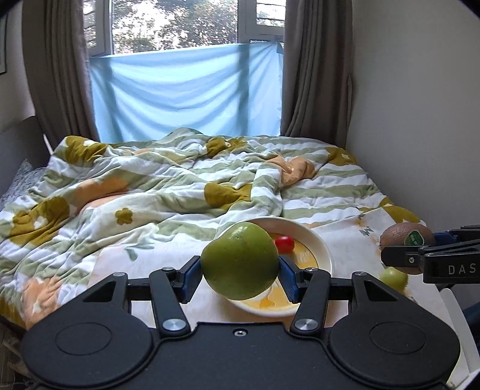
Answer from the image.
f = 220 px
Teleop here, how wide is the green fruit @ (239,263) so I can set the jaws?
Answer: roughly 1.9 in
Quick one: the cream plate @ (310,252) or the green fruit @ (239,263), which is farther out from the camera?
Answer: the cream plate
